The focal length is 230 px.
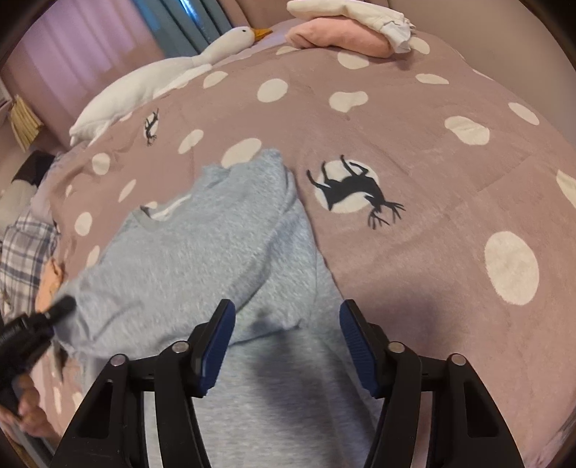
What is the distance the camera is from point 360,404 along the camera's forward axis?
0.113 metres

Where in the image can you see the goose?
(171, 72)

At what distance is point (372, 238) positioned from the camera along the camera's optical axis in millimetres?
182

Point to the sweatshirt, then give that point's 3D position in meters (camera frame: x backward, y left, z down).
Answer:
[200, 259], at (-0.225, 0.092, 0.026)

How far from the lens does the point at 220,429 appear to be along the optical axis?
0.124 meters

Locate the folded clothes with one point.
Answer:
[346, 28]

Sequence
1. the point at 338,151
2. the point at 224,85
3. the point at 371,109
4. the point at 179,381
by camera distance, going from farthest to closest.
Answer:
the point at 224,85
the point at 371,109
the point at 338,151
the point at 179,381

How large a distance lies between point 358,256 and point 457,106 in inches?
11.99

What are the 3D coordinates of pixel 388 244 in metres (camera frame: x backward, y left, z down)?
(-0.174, -0.083, 0.008)

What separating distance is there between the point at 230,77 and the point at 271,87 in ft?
0.410

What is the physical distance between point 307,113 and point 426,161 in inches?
7.97

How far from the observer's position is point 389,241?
0.175 meters

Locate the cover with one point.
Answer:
(434, 171)

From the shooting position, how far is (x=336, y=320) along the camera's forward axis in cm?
15.5

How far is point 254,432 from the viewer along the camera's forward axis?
117 millimetres

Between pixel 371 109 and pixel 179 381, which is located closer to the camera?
pixel 179 381

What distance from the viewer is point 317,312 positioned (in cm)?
16.3

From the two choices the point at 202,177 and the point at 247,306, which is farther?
the point at 202,177

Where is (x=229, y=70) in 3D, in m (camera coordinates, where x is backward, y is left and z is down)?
(-0.449, 0.146, -0.417)

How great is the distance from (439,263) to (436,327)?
5.1cm

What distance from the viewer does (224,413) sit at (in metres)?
0.132
